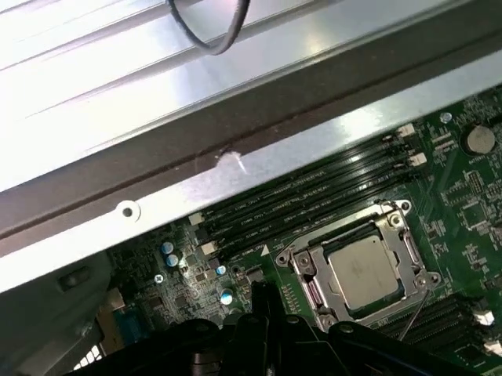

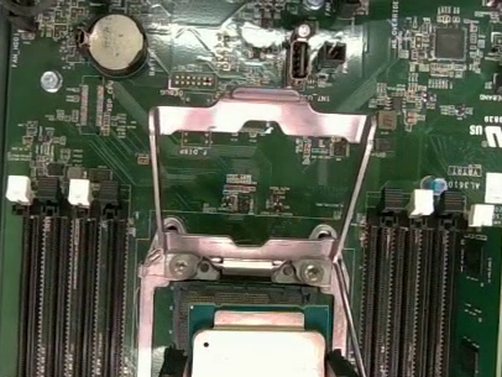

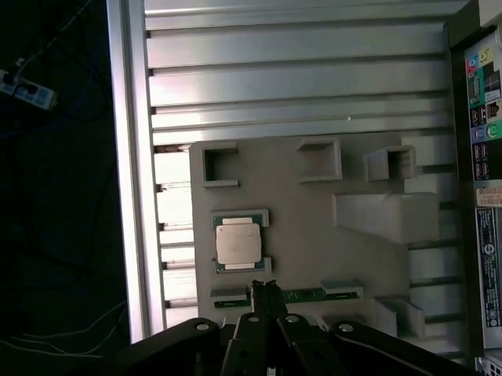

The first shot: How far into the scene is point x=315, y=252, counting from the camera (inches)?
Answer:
8.3 inches.
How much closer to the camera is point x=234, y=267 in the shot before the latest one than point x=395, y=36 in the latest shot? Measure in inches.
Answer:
5.9 inches.
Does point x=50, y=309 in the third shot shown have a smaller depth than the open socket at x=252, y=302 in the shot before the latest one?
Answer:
No.
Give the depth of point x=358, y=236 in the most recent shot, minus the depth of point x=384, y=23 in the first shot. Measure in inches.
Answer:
3.0 inches.
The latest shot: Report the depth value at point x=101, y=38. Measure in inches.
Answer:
44.5 inches.
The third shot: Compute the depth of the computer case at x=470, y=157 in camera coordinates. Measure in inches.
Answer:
12.1 inches.
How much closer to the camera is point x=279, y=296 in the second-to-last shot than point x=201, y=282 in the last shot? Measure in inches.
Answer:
5.6 inches.
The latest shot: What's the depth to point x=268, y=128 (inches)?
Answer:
12.6 inches.
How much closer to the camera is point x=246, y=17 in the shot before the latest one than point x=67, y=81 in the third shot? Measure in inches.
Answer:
37.2 inches.
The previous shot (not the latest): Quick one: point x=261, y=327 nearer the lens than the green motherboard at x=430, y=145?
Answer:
Yes.
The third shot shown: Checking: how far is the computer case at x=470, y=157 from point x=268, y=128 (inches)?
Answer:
8.0 inches.
